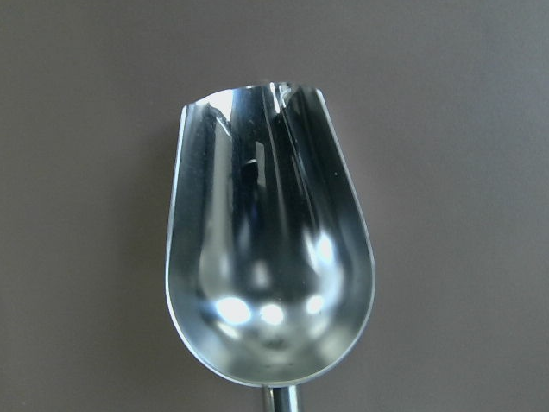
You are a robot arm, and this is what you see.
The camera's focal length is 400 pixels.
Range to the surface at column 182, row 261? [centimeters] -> 20.8 centimeters.
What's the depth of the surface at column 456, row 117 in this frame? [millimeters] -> 212 millimeters.
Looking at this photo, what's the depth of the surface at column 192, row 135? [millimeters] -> 207 millimeters.
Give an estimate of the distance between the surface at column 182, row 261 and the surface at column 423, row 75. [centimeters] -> 16.1 centimeters.
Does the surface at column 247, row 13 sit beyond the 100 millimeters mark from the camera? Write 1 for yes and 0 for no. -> 1
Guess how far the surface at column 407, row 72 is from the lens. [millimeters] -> 214 millimeters.
